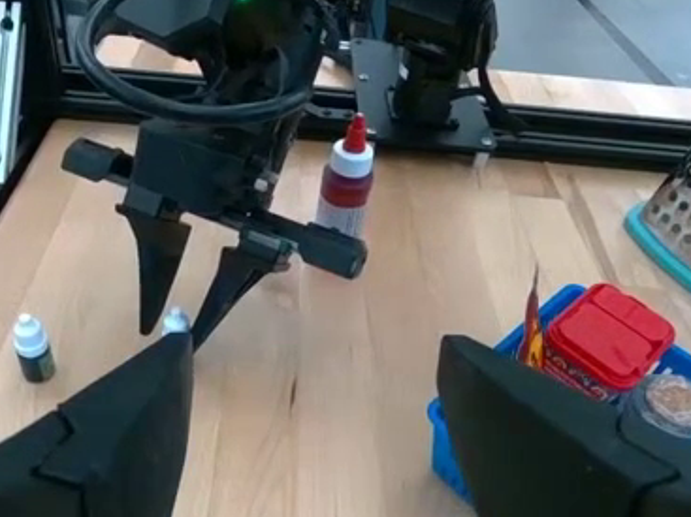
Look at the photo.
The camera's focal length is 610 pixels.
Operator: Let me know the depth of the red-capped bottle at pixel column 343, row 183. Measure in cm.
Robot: 41.4
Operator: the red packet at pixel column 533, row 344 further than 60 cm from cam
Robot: No.
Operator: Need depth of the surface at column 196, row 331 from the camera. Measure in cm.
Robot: 35.2
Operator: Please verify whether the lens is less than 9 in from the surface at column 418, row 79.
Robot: No.
